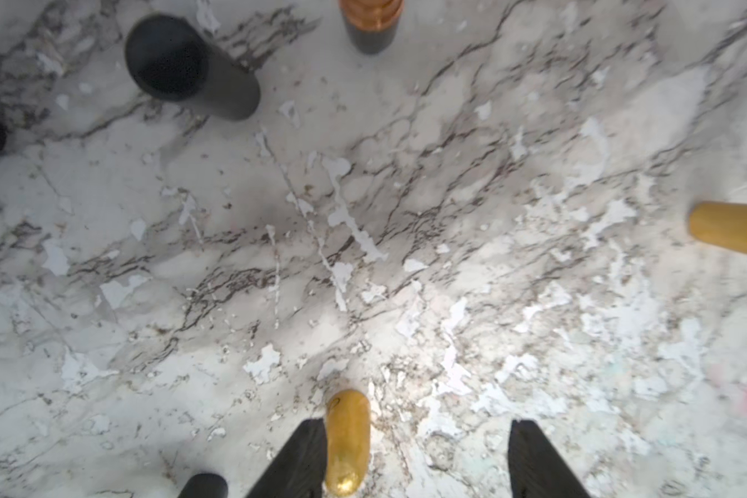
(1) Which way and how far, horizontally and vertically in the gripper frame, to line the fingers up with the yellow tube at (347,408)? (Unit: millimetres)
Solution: The gripper should go 26 mm left and 41 mm down.
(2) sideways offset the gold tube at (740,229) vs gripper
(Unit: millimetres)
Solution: Just about 126 mm right.
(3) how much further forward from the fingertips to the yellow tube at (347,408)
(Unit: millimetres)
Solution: The yellow tube at (347,408): 40 mm.
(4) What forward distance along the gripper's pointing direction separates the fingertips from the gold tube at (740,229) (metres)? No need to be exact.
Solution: 0.07 m along the approach axis.
